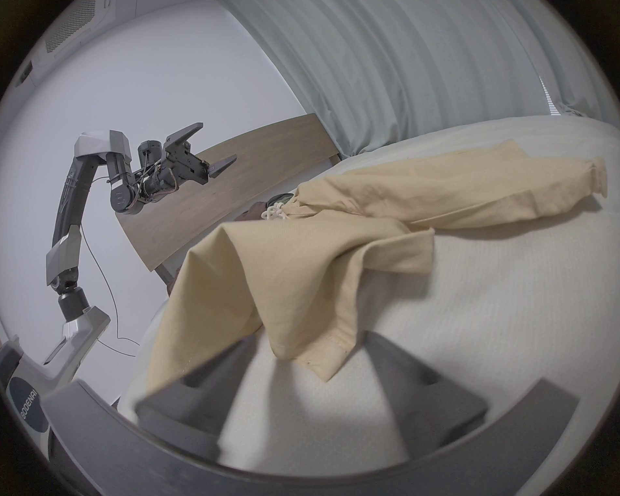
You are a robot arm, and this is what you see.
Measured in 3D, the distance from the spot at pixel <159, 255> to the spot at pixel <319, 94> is 1.50 metres.
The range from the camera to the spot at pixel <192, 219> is 0.76 metres.
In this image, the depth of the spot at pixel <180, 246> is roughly 0.73 metres.
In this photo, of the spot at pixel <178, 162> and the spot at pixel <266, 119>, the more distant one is the spot at pixel <266, 119>.
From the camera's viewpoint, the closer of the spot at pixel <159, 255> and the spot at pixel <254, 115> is the spot at pixel <159, 255>.
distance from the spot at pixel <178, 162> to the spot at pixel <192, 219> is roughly 0.66 metres
